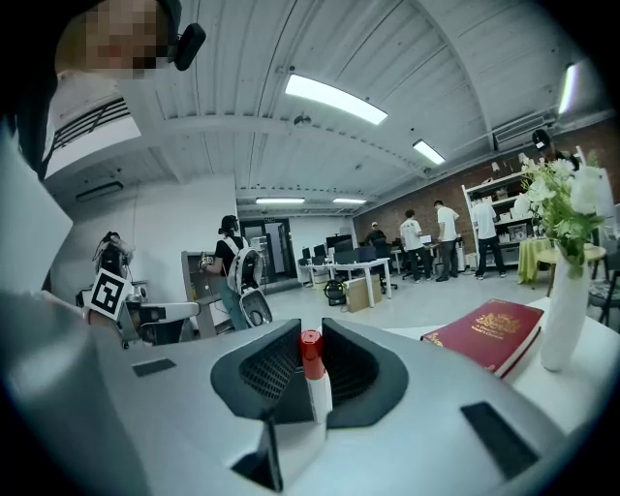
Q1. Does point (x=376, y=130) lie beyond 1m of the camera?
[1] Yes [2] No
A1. 1

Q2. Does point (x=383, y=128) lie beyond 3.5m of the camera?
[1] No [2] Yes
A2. 1

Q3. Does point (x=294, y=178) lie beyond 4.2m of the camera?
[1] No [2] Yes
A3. 1

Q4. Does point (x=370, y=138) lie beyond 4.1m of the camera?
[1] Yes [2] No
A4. 2

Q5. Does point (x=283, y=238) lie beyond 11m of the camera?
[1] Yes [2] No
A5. 2

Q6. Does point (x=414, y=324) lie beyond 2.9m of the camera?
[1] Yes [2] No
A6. 2

